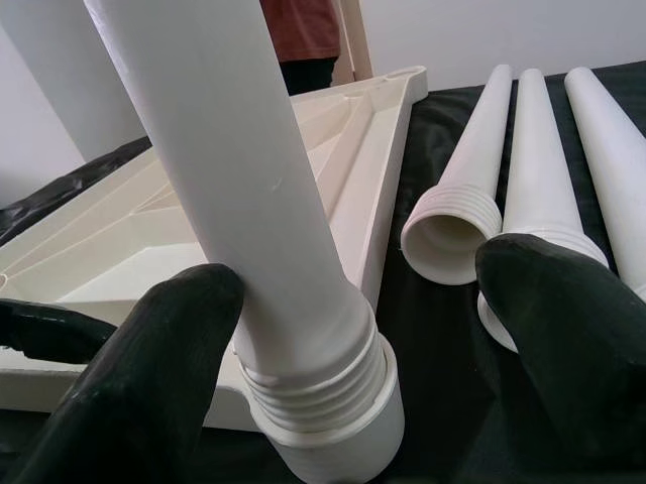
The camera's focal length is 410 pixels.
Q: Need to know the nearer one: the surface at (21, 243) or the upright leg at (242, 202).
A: The upright leg at (242, 202).
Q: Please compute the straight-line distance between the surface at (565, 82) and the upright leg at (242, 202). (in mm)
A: 515 millimeters.
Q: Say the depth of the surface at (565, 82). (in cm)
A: 47.1 centimeters.
